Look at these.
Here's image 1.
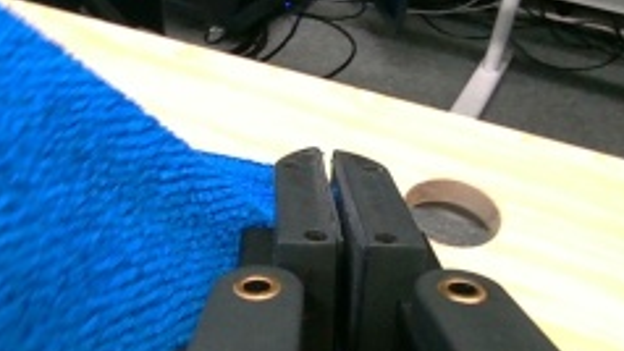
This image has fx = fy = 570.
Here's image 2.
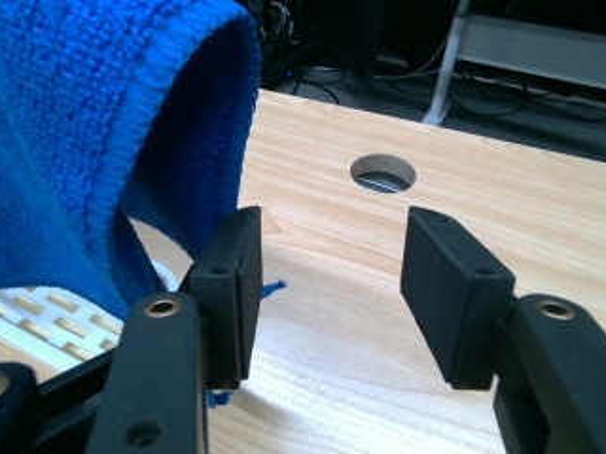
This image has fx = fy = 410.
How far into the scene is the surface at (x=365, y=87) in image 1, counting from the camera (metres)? 1.55 m
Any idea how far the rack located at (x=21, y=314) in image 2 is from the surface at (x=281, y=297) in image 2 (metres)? 0.14 m
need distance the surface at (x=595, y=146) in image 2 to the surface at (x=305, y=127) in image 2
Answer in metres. 1.58 m
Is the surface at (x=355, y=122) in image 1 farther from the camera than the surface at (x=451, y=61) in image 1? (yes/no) no
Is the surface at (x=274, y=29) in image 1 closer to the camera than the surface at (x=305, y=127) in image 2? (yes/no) no
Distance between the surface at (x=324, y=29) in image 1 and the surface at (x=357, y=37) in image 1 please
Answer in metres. 0.11 m
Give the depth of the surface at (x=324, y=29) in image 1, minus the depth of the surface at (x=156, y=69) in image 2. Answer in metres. 1.69 m
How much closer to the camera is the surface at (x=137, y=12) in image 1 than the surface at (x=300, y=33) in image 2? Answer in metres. 0.24 m
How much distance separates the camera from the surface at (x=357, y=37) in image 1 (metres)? 1.75 m
